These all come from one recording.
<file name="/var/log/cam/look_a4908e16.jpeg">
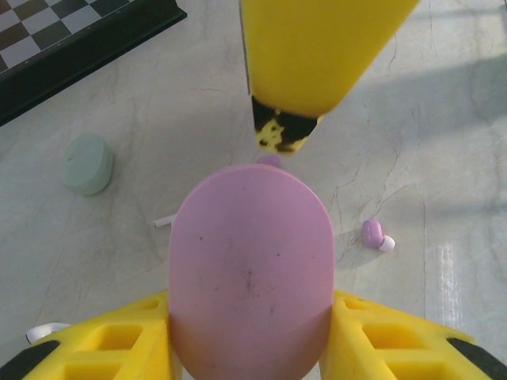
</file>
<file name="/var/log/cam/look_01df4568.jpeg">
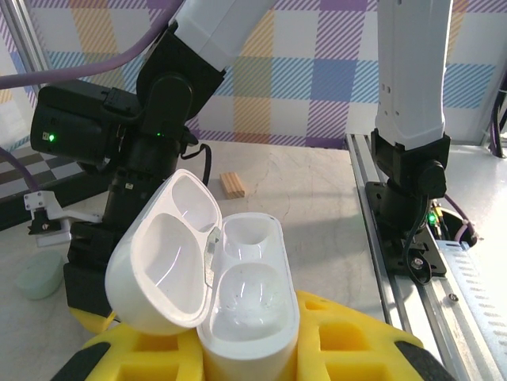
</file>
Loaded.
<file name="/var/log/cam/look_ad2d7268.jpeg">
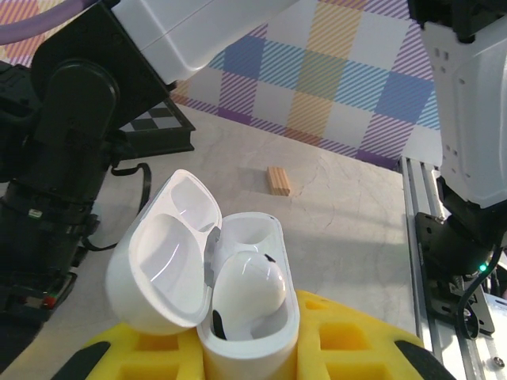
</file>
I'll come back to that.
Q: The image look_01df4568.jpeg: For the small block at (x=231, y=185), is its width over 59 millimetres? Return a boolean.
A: False
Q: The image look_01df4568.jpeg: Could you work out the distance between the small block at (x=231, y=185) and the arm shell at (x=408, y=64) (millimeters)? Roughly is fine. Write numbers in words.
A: Three hundred eight millimetres.
